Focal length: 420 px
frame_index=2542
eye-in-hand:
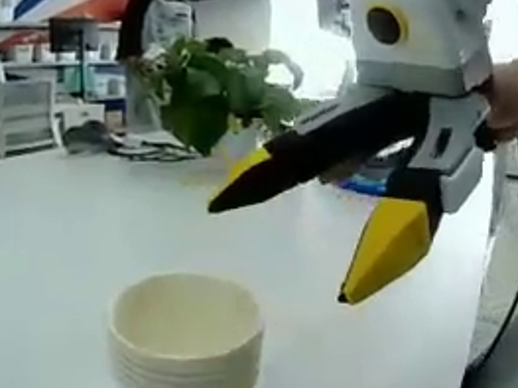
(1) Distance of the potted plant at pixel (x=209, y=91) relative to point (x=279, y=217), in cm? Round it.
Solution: around 30 cm
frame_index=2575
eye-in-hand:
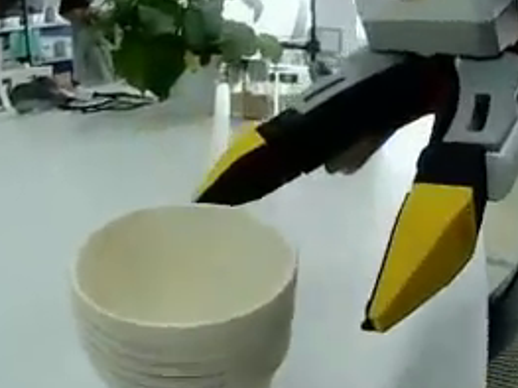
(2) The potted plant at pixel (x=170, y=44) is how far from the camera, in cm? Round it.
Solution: around 73 cm
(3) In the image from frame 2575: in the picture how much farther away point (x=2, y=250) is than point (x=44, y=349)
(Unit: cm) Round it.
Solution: around 11 cm
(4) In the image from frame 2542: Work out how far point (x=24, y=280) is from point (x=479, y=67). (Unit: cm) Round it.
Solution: around 47 cm
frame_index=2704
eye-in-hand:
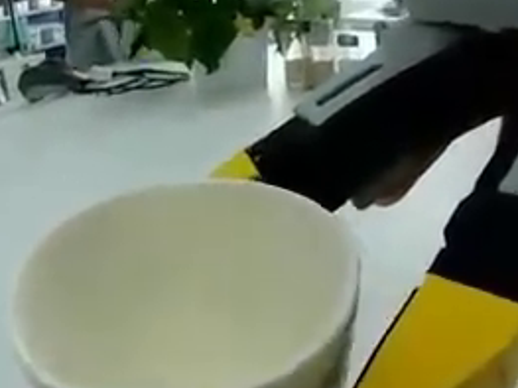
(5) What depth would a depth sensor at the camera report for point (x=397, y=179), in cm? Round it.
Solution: around 14 cm
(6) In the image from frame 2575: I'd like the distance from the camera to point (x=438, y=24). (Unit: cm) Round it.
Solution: around 16 cm
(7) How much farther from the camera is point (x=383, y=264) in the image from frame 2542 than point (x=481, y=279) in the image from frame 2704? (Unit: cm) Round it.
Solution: 10 cm
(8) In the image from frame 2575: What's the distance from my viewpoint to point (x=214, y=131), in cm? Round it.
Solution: around 74 cm
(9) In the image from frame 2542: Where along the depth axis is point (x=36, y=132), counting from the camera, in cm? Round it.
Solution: around 272 cm
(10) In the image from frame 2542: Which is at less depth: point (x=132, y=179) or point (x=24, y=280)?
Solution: point (x=24, y=280)
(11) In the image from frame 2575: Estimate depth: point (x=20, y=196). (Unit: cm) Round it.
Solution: around 45 cm
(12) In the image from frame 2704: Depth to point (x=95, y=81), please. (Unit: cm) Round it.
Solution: around 92 cm
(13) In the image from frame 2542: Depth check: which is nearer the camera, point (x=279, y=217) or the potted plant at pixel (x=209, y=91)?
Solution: point (x=279, y=217)
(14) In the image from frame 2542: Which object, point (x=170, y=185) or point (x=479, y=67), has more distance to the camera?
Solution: point (x=170, y=185)
